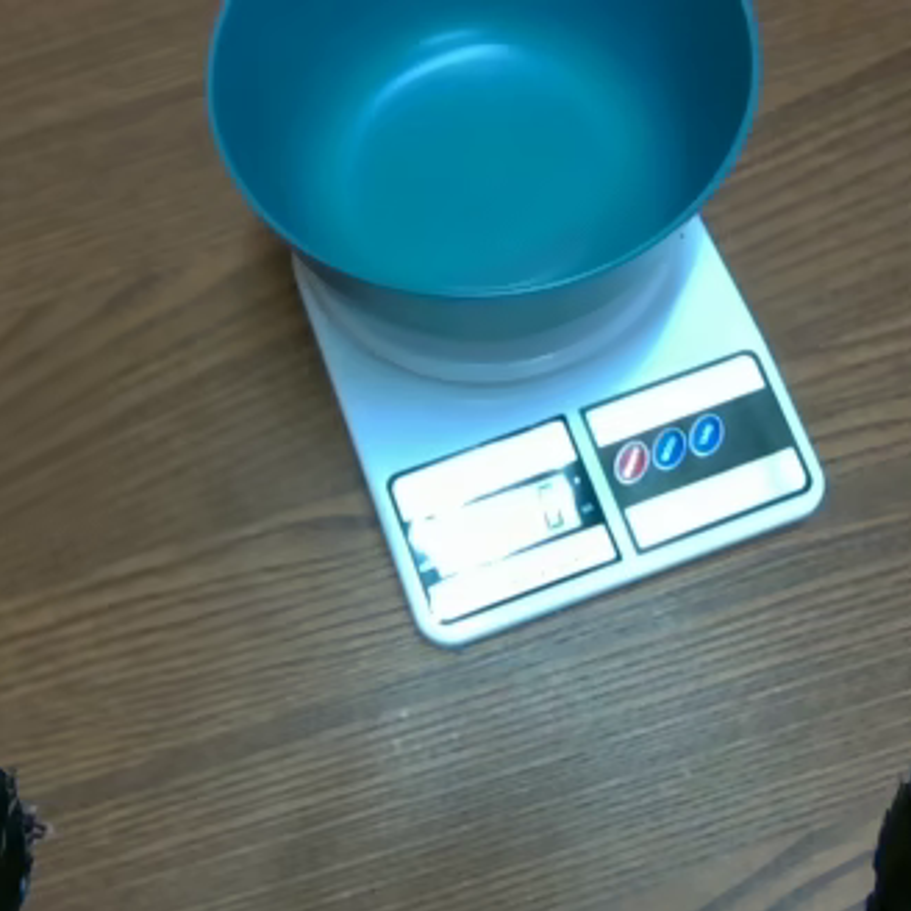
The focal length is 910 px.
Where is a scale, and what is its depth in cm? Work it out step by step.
Position in the image: (584, 448)
Endpoints: (358, 460), (752, 325)
Span in pixels = √((752 − 358)² + (460 − 325)²) = 416 px
True span ≈ 15.0 cm
Depth = focal length × true span ÷ span in pixels = 910 × 15.0 ÷ 416 = 32.8 cm
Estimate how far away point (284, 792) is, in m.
0.31
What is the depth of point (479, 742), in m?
0.31
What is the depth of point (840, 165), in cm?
37.3
